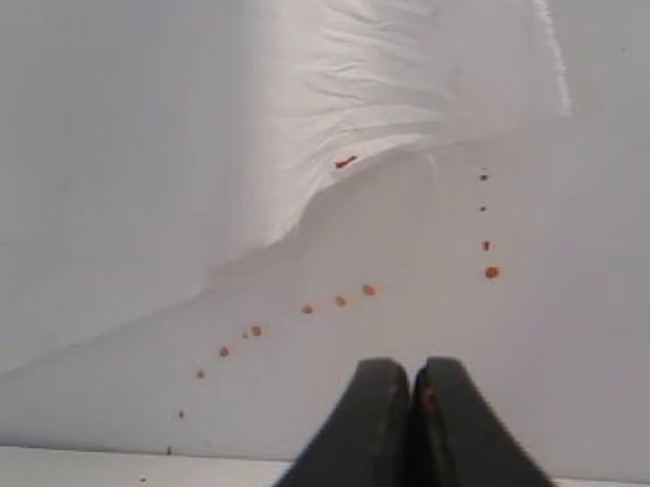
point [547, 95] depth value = 21.0 inches
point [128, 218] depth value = 24.0 inches
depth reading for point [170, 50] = 21.5 inches
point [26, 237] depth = 25.1 inches
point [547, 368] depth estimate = 23.4 inches
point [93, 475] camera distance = 26.0 inches
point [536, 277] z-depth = 22.8 inches
